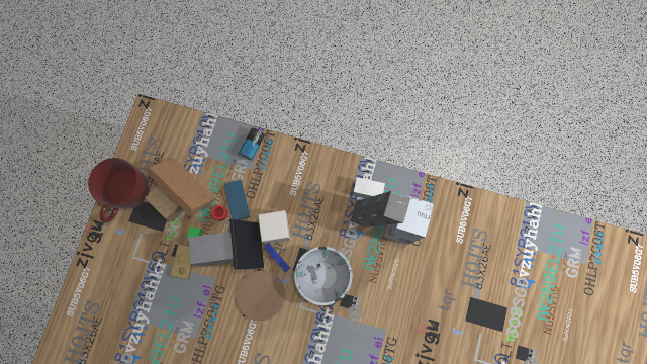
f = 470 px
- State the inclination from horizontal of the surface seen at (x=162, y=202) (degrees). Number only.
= 0
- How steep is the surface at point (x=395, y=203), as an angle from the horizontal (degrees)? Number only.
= 14
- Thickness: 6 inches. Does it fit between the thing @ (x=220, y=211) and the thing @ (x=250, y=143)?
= No
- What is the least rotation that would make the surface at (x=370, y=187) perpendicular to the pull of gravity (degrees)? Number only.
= 0
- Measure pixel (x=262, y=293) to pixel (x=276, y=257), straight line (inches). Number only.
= 3
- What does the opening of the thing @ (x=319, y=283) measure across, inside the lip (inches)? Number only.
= 4
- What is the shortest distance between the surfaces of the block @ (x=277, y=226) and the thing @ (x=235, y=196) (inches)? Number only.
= 1
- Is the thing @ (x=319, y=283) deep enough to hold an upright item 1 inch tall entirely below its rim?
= Yes
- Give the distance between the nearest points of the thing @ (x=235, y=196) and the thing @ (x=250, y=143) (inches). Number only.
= 2
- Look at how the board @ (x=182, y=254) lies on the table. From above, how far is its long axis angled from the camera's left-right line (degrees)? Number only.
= 79
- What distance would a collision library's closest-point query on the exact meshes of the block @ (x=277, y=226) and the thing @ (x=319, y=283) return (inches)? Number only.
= 2
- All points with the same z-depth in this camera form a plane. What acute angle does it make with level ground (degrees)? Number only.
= 12
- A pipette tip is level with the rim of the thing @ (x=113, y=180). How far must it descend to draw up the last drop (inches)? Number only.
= 3
